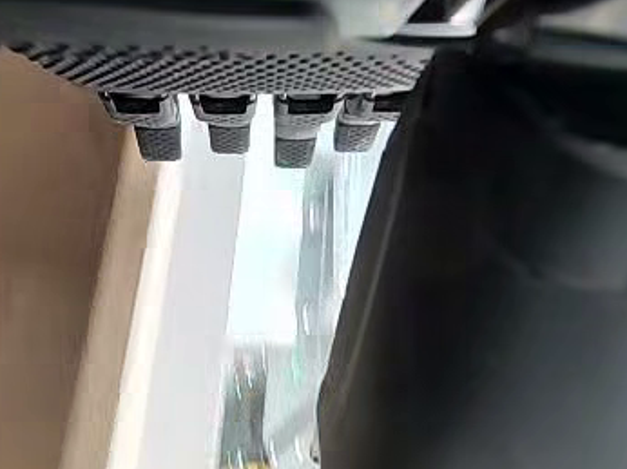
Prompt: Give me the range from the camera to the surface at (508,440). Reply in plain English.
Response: The depth is 0.055m.

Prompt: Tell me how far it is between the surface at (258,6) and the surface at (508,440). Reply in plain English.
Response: It comes to 0.049m.

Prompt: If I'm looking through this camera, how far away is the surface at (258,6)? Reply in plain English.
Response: Its depth is about 0.051m.

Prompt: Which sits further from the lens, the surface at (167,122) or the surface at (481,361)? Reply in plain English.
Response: The surface at (167,122) is the farther one.

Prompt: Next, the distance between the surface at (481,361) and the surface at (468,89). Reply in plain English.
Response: My estimate is 0.025m.

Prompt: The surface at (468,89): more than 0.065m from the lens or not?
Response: No

